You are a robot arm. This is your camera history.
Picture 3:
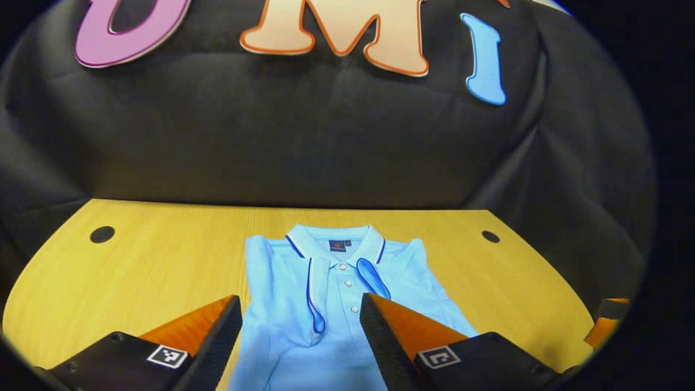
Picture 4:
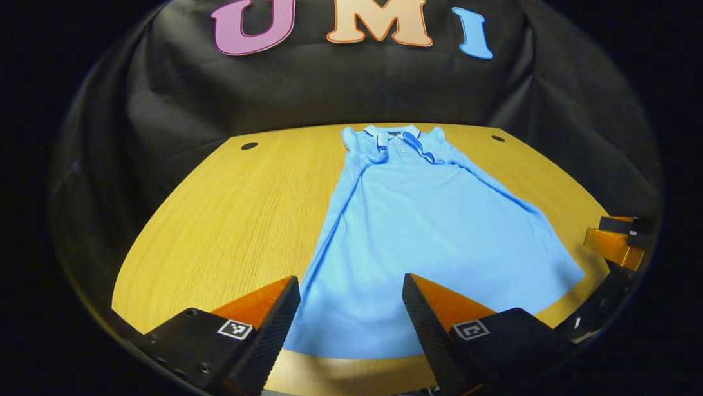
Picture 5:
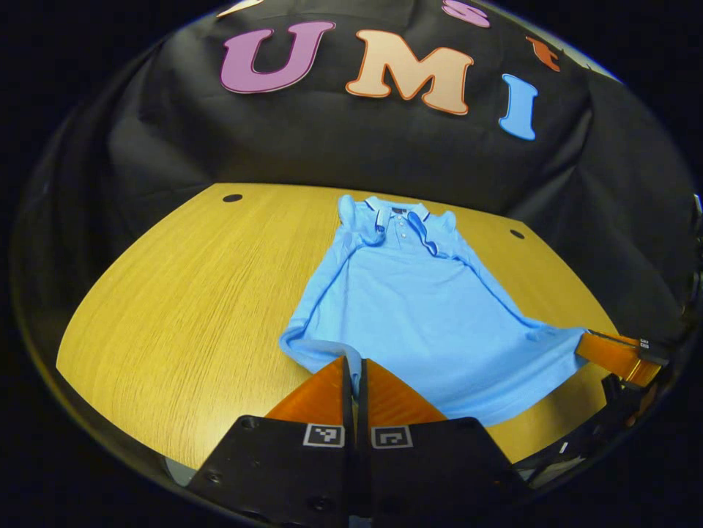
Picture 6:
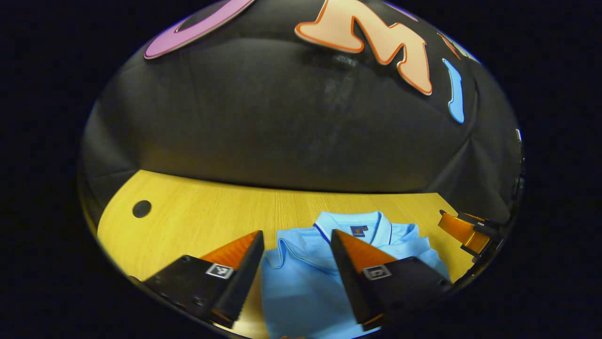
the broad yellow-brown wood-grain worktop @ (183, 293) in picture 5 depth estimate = 0.269 metres.
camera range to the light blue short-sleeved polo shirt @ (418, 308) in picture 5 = 0.299 metres.
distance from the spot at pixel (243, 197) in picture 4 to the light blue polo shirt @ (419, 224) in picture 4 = 0.297 metres.
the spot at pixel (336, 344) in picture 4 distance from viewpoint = 0.146 metres.
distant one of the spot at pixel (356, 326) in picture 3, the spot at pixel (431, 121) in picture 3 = The spot at pixel (431, 121) in picture 3.
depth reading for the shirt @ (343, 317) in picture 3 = 0.239 metres.
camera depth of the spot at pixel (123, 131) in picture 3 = 0.250 metres.
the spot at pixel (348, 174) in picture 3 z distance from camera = 0.447 metres.
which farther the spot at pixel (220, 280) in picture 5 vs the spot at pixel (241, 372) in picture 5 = The spot at pixel (220, 280) in picture 5.
